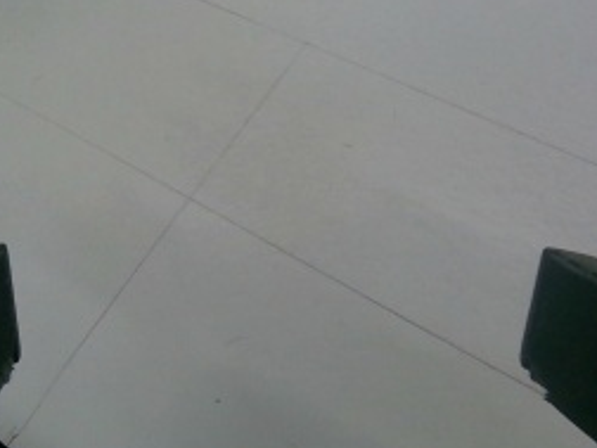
From the lens, the bare white counter near (275, 190) is about 21 centimetres away.
The distance from the camera to the spot at (332, 389) comes out to 18 centimetres.
Judging by eye, the spot at (444, 136) is 22 centimetres from the camera.
Between the spot at (543, 169) and the spot at (103, 437), the one that comes first in depth is the spot at (103, 437).
The camera is separated from the spot at (370, 297) by 19 centimetres.
